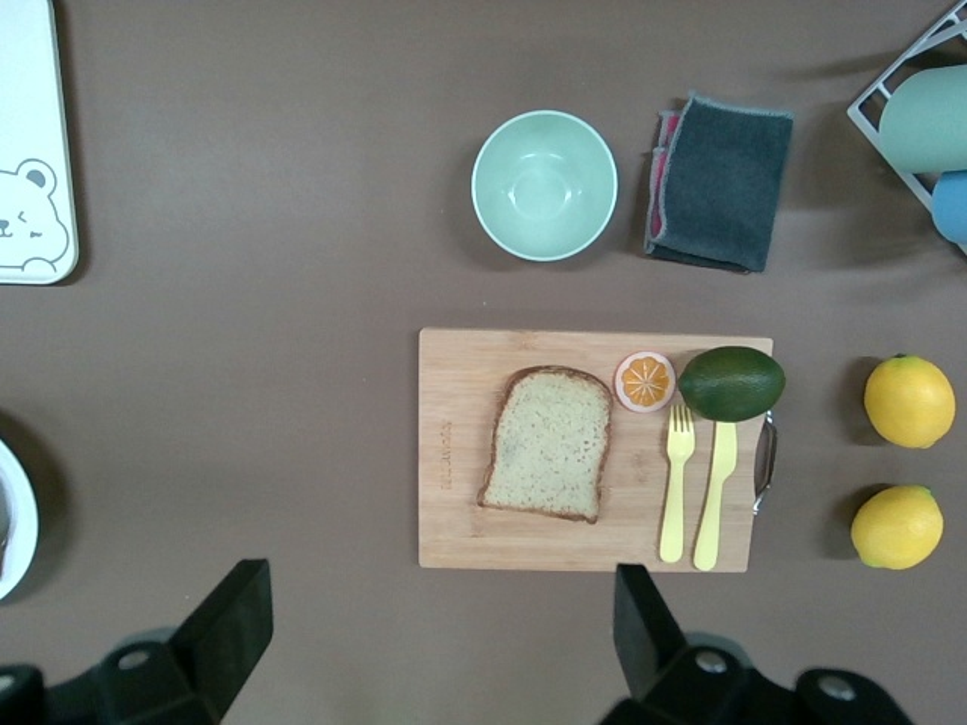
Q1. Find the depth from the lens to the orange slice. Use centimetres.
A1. 54.3 centimetres.

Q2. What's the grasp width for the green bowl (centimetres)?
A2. 12.0 centimetres.

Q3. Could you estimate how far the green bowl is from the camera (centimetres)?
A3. 51.4 centimetres.

